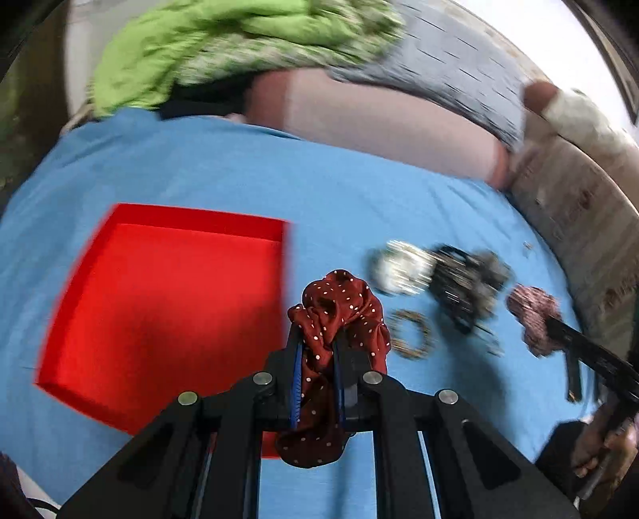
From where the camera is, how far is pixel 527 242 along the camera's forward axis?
0.47 meters

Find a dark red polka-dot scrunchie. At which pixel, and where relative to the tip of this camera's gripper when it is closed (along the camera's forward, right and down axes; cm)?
(340, 308), offset (-2.1, 1.0, -1.6)

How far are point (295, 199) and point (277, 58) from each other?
0.37 metres

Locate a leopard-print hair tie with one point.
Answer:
[411,335]

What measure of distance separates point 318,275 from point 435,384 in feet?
0.58

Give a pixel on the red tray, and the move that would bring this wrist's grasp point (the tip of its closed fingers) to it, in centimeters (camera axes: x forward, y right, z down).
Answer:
[160,296], offset (7.4, -15.5, -0.6)

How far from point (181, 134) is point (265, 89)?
21.8 centimetres

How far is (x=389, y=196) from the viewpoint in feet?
1.37

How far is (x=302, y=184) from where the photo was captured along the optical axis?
378mm

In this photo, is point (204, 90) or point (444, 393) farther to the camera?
point (204, 90)

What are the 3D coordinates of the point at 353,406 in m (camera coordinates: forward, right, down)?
(0.064, 0.011, 0.042)

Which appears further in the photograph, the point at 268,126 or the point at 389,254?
the point at 268,126

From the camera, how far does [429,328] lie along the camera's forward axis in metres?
0.26

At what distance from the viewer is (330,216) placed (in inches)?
13.51

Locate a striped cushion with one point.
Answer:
(591, 224)

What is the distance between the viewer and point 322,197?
367 mm

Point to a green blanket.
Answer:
(224, 48)

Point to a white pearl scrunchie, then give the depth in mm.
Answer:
[403, 268], 267 mm

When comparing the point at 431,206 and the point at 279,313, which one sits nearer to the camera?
the point at 279,313

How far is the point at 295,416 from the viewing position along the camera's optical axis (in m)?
0.06

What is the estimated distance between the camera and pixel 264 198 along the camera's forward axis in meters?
0.34

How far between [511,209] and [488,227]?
248 millimetres

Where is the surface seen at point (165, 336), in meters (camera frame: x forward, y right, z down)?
(0.183, -0.136, 0.063)
